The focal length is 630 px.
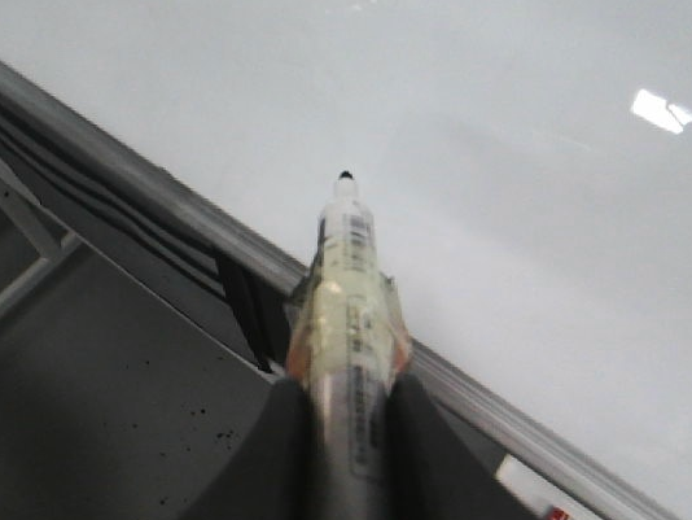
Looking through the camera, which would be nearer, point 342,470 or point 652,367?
point 342,470

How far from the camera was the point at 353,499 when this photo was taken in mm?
90

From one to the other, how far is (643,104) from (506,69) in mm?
52

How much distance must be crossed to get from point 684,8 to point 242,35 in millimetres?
190

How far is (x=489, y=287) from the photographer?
10.99 inches

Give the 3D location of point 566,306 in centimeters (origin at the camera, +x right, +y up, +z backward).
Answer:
(9.2, -1.9, -26.4)

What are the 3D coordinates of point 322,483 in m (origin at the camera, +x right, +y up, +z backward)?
(-0.003, -0.032, -0.093)

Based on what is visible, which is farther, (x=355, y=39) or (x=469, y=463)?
(x=355, y=39)

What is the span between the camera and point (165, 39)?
33.2 cm

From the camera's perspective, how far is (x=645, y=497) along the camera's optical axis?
27.1cm

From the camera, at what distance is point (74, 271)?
1253 mm

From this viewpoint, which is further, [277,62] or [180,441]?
[180,441]

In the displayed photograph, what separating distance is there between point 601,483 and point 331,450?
22.3 cm

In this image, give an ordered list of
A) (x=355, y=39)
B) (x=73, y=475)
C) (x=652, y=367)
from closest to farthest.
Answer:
(x=652, y=367) → (x=355, y=39) → (x=73, y=475)

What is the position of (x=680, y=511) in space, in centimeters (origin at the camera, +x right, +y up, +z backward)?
(13.9, -10.4, -26.5)

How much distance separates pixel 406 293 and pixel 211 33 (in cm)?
16.0

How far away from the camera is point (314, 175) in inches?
12.19

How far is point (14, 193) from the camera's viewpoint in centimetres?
100.6

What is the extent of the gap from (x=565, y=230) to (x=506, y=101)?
5.7 centimetres

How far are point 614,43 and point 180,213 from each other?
0.23 metres

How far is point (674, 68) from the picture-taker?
21.9 centimetres

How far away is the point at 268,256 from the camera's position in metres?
0.34

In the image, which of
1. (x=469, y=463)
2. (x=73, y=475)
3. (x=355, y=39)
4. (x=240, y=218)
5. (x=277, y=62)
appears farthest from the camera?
(x=73, y=475)
